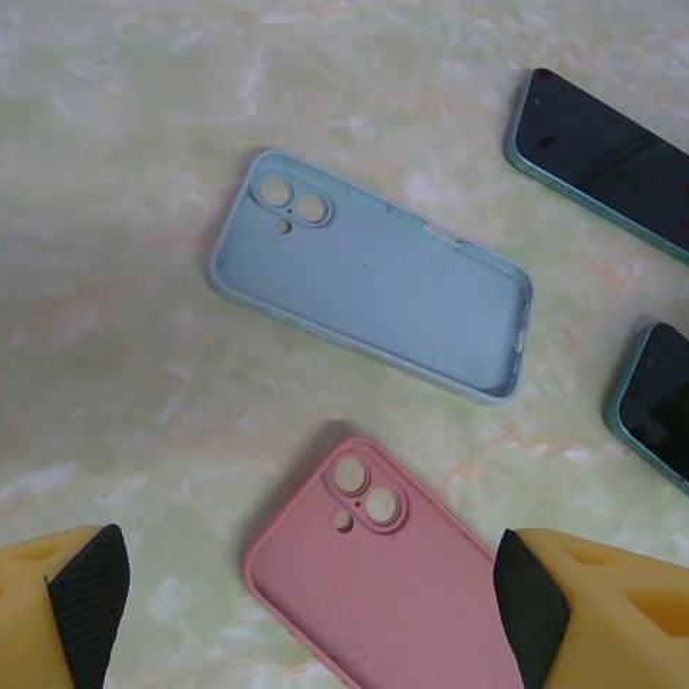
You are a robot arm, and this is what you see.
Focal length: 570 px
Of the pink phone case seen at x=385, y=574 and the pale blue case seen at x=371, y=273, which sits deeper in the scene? the pale blue case
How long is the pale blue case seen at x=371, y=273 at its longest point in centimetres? about 15.2cm
